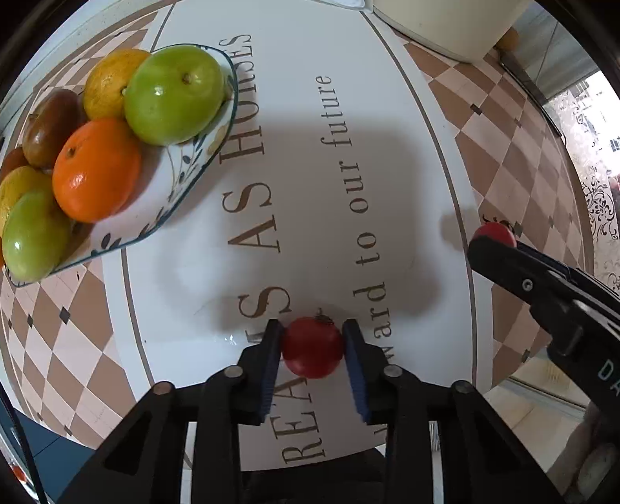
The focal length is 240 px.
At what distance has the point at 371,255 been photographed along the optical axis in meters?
0.136

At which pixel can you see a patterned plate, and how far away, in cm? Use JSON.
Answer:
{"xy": [199, 161], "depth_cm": 11.0}

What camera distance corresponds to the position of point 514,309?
0.146m

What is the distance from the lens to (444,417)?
0.195 ft

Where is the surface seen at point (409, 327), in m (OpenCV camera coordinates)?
(0.061, 0.046, 0.135)

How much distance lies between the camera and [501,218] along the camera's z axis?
15.1 cm

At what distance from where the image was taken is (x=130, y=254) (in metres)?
0.122

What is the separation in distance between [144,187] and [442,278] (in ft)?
0.644

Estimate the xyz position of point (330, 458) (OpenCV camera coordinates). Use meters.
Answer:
(0.014, 0.142, 0.120)

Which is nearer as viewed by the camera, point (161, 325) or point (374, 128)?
point (161, 325)

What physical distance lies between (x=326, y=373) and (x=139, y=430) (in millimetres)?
89

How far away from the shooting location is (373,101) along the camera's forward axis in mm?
148

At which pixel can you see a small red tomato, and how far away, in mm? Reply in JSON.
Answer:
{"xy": [312, 347], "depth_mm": 107}

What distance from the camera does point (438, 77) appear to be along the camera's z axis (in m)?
0.161

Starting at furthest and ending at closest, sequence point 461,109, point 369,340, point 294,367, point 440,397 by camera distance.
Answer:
point 461,109 > point 369,340 > point 294,367 > point 440,397

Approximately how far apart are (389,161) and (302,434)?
185 millimetres

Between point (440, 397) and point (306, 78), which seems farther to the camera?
point (306, 78)

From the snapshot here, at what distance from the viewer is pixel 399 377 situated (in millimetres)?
72

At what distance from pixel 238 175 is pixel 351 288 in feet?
0.305
